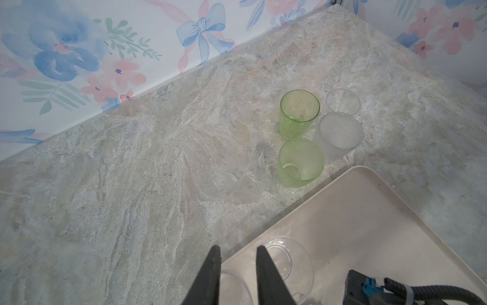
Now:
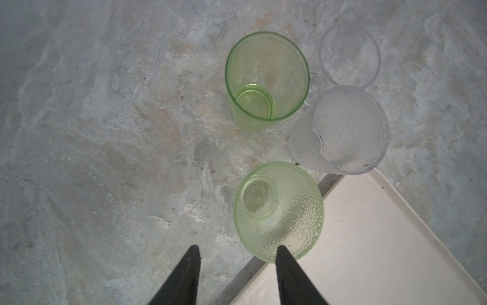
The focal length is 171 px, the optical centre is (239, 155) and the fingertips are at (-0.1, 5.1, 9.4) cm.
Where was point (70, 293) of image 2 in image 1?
[182, 203]
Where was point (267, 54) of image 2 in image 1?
[301, 99]
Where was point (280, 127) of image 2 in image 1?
[307, 136]
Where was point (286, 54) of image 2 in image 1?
[309, 99]
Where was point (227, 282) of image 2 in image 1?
[266, 220]
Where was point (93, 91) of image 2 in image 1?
[213, 113]
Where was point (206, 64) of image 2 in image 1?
[268, 107]
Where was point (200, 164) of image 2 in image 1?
[258, 152]
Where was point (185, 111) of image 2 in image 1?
[254, 126]
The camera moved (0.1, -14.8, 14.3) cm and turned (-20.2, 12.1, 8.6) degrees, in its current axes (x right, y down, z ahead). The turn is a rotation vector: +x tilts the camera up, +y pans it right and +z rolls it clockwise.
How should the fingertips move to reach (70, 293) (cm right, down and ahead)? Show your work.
Match in image 1: (182, 203)
Lens distortion: small
With the camera's turn undone = (182, 203) rotated by (20.2, -12.1, -8.6) degrees = (146, 154)
Disparity in y = 154 − 293 = -139 px
Pixels from centre = 154 − 155 = -1 px
Depth = (focal length × move down − pixels from centre × move ahead) / disparity = (171 × (-14.8) − (-1) × 14.3) / (-139) = (-2530.8 − (-14.3)) / (-139) = -2516.5 / (-139) = 18.1 cm
Right of the camera ≈ -18.0 cm
Down from the camera ≈ 13.6 cm
Offset = (right, down, depth) − fingertips = (-18.0, 13.6, 18.1) − (-0.1, 5.1, 9.4) = (-17.9, 8.5, 8.7) cm
Between the fingers? no
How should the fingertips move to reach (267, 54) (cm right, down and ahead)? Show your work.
Match in image 1: (301, 99)
Lens distortion: small, but non-square pixels can throw off triangulation
Depth ≈ 16.8 cm
Right of the camera ≈ 2.8 cm
Down from the camera ≈ -9.3 cm
Offset = (right, down, depth) − fingertips = (2.8, -9.3, 16.8) − (-0.1, 5.1, 9.4) = (2.9, -14.4, 7.4) cm
Between the fingers? no
